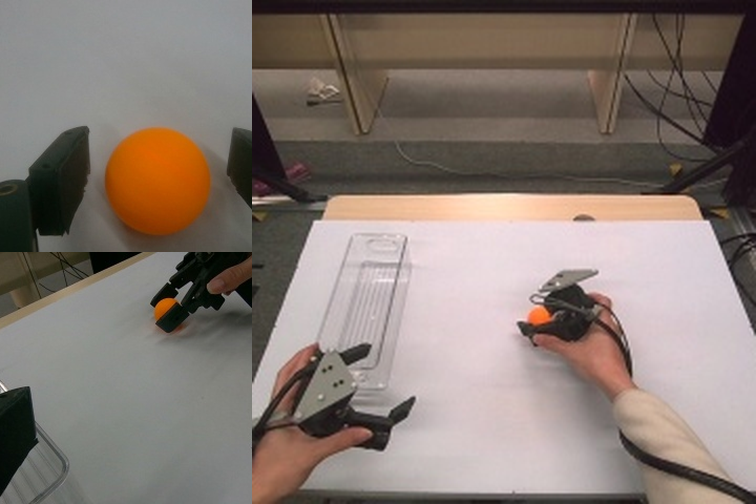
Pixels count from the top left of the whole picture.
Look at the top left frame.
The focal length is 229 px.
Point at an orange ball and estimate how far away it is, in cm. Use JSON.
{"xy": [157, 179], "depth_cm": 7.9}
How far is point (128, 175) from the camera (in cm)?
8.2
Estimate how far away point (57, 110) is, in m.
0.134
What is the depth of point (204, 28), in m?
0.165
